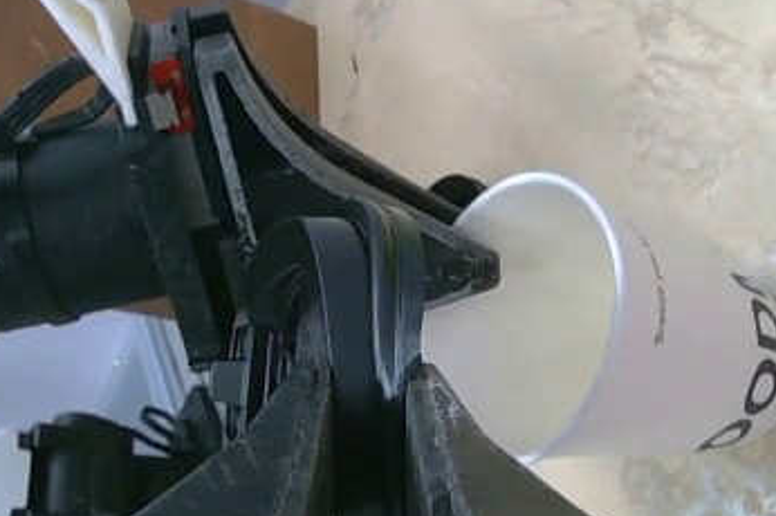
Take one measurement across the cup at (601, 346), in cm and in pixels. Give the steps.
Physical span ≈ 10.7 cm
Edge pixels: (486, 291), (770, 427)
Span in pixels = √((770 − 486)² + (427 − 291)²) = 315 px
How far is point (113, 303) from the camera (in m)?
0.262
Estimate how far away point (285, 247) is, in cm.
17.4
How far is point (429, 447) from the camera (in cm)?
10.2
